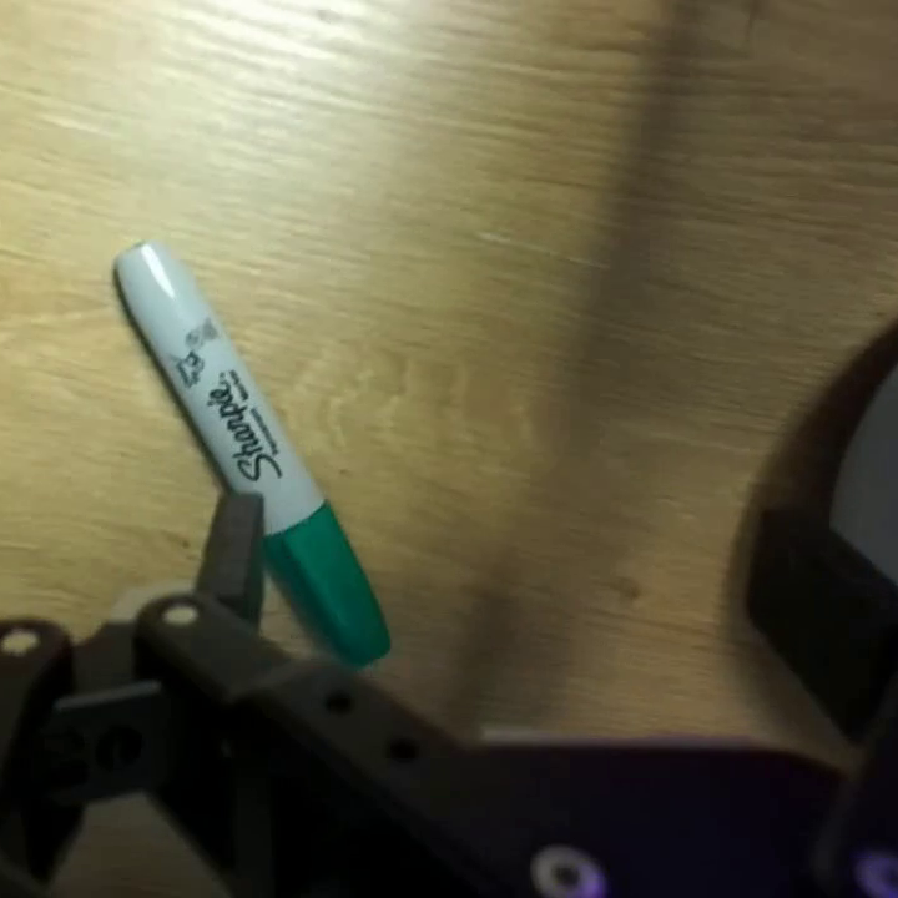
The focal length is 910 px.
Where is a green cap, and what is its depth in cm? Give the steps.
Position in the image: (318, 571)
Edge pixels: (297, 609), (364, 574)
Size in the image = √((364 - 297)² + (609 - 574)²) = 76 px
Actual size ≈ 2.3 cm
Distance = focal length · actual size / size in the image = 910 · 2.3 / 76 = 27.5 cm
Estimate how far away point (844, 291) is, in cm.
28.9
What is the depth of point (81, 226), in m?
0.254
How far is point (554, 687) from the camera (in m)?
0.305
